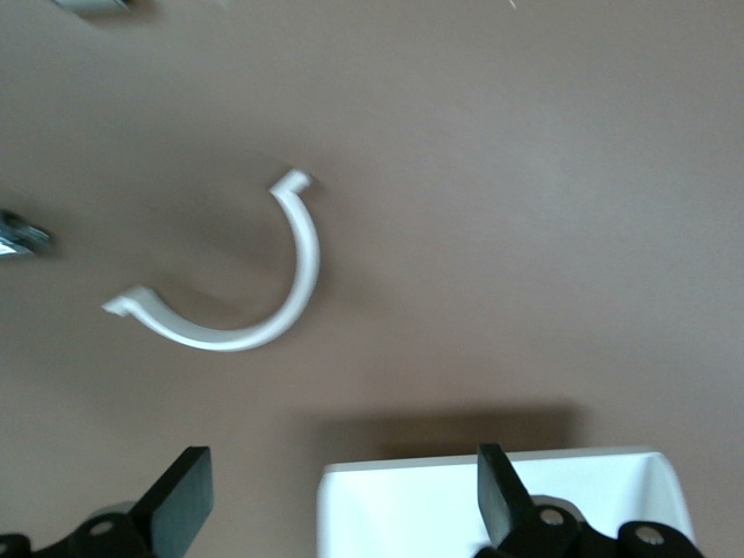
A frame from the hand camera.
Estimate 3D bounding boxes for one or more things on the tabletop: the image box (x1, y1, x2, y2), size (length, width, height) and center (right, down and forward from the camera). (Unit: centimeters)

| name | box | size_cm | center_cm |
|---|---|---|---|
| white curved plastic piece | [103, 170, 320, 352] | [19.8, 10.0, 2.3] | [-10.9, 0.7, 37.0] |

